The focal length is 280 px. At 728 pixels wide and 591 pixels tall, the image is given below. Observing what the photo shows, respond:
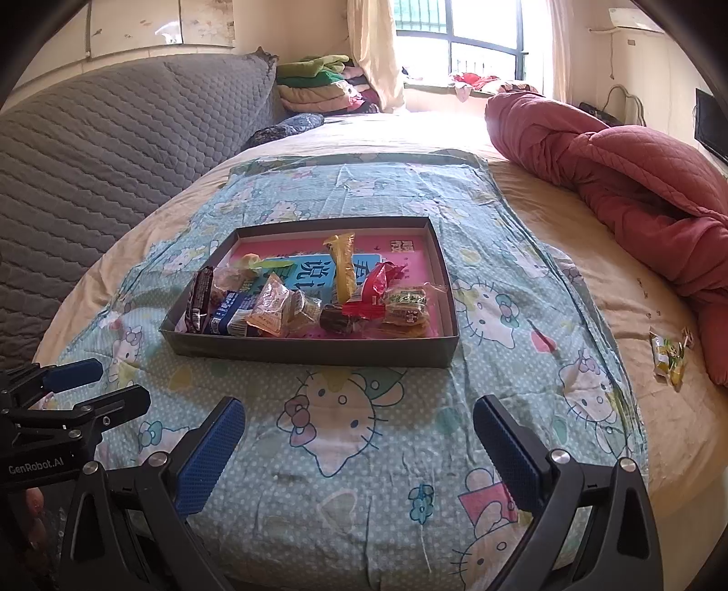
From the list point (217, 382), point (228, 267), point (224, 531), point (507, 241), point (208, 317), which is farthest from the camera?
point (507, 241)

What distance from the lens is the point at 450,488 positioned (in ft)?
0.524

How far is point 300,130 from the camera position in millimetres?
1125

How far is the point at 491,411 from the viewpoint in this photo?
95mm

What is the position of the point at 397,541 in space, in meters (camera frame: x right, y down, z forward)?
(0.024, 0.146, 0.139)

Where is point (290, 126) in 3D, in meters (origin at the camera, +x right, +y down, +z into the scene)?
(-0.347, -0.947, 1.108)

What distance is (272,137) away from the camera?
1.042 m

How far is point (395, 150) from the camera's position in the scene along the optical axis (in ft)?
2.392

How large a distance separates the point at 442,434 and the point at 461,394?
0.122 feet

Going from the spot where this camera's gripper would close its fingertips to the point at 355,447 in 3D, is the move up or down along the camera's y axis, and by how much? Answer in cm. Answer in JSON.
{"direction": "down", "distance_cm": 6.0}

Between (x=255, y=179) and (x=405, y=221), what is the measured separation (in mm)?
494

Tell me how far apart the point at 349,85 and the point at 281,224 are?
72.61 inches

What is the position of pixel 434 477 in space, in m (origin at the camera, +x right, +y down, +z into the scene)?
(0.052, 0.111, 0.167)

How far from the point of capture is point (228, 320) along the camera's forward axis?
256mm

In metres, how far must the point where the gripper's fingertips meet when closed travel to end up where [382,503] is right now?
0.095

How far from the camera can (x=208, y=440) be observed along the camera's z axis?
0.255 feet

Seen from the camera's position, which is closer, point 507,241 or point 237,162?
point 507,241

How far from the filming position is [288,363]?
0.825 feet

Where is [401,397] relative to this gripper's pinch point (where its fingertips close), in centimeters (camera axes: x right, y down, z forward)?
(3.2, 2.8, 9.1)

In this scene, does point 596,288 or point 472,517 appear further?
point 596,288

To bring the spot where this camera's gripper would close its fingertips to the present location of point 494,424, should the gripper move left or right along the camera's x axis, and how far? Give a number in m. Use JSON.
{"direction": "right", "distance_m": 0.049}

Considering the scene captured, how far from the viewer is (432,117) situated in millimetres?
1239

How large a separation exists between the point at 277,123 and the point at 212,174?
3.110 feet

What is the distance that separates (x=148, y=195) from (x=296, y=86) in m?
1.399

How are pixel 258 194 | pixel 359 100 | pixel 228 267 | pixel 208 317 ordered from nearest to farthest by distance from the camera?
1. pixel 208 317
2. pixel 228 267
3. pixel 258 194
4. pixel 359 100

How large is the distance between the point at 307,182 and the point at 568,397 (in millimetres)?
628

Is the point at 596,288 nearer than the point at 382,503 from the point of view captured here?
No
